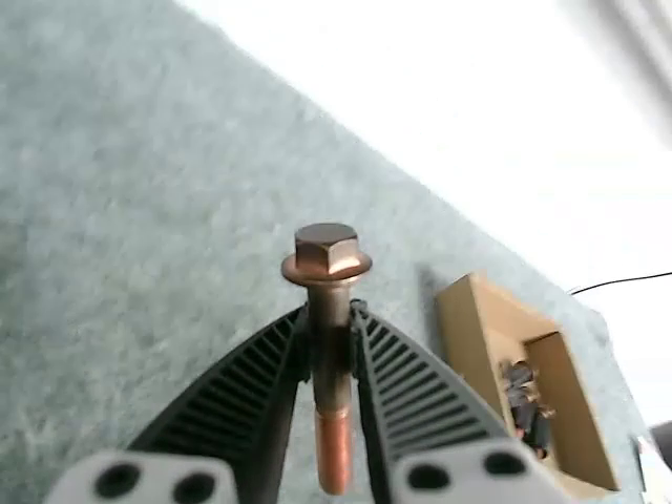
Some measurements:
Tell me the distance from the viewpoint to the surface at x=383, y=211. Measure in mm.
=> 440 millimetres
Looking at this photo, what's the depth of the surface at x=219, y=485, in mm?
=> 71 millimetres
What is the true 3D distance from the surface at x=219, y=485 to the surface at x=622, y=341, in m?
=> 0.856 metres
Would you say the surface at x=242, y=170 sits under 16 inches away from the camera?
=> Yep
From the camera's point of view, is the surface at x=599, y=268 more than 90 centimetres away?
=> Nope
